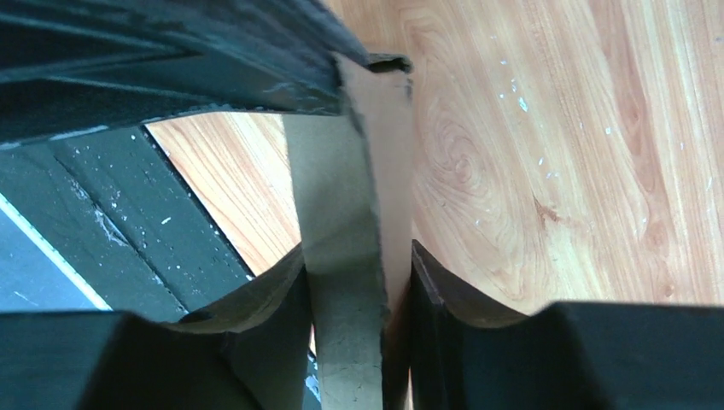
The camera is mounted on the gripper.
The distance from the camera to the spot at pixel <575, 290> is 260 mm.
From the viewpoint of this photo, the spot at pixel <617, 50> is 197 mm away.
Relative to the camera, the spot at pixel <693, 19> sits at a depth of 189 mm.
From where the picture was taken, the spot at pixel <286, 209> is about 248 mm away.
The estimated depth of the spot at pixel <248, 174> from the camera is 239 mm.
From the viewpoint of this photo, the spot at pixel <158, 143> is 234 mm away.
